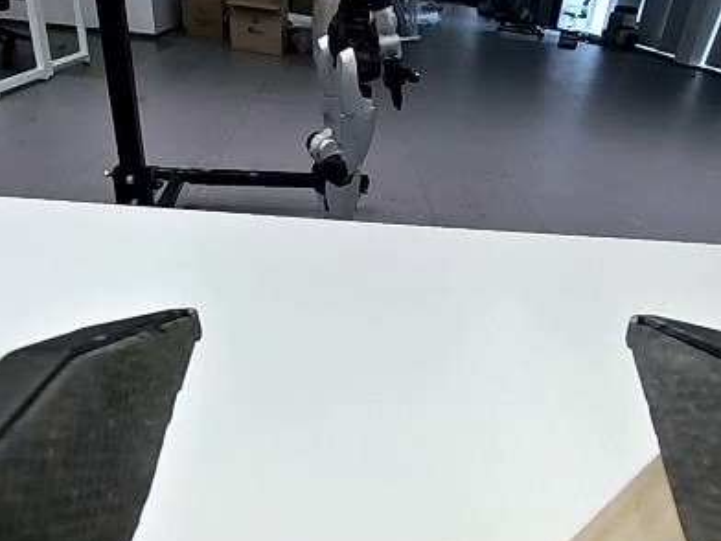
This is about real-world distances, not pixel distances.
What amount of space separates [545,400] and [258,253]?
0.20 meters

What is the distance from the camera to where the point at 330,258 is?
37.2cm

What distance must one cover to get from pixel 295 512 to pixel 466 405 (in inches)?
3.71

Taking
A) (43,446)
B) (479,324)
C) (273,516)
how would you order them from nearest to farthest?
(43,446) → (273,516) → (479,324)

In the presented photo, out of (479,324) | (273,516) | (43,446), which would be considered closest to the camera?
(43,446)

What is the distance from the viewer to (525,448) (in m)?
0.23

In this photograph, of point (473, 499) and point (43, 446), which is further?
point (473, 499)

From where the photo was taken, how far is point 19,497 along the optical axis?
2.36 inches

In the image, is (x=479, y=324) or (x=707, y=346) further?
(x=479, y=324)

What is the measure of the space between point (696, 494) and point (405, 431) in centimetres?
17.6

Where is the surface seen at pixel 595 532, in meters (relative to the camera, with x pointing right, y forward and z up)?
(0.053, 0.117, -0.059)

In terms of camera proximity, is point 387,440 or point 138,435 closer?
point 138,435

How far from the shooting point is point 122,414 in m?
0.08

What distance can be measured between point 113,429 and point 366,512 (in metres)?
0.14

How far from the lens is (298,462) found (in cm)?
22.0

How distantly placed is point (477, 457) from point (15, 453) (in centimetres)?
19.5

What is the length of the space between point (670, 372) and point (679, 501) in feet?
0.06

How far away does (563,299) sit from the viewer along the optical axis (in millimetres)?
350

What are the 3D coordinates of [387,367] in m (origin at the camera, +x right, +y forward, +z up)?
(0.014, 0.277, -0.049)

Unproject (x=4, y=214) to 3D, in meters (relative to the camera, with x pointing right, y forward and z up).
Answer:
(-0.223, 0.387, 0.034)

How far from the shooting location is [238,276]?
34.3cm

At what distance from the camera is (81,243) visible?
14.24 inches

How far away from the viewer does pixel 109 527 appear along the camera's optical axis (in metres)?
0.07
